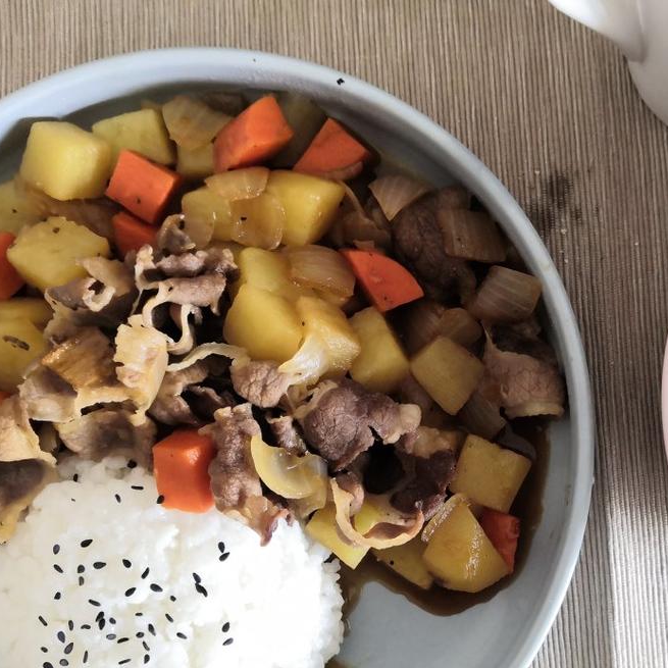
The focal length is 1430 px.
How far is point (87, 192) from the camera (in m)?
0.448
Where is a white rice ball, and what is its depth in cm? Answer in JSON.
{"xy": [151, 631], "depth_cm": 43.9}
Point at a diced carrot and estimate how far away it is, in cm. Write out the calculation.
Location: (185, 470)
Endpoints: (182, 428), (189, 512)
Size in pixels = sqrt((189 - 182)^2 + (512 - 428)^2) = 84 px
Actual size: about 2.5 cm
Depth = focal length * actual size / size in pixels = 1430 * 2.5 / 84 = 42.6 cm
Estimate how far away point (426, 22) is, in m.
0.462
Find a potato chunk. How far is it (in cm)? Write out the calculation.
Location: (54, 252)
Endpoints: (11, 262), (106, 239)
Size in pixels = sqrt((106 - 11)^2 + (262 - 239)^2) = 98 px
Actual size: about 3.0 cm
Depth = focal length * actual size / size in pixels = 1430 * 3.0 / 98 = 43.8 cm
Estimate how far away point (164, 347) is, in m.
0.420
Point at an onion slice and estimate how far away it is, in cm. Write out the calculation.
Location: (506, 297)
Endpoints: (467, 308), (541, 285)
Size in pixels = sqrt((541 - 467)^2 + (308 - 285)^2) = 77 px
Actual size: about 2.3 cm
Depth = focal length * actual size / size in pixels = 1430 * 2.3 / 77 = 42.7 cm
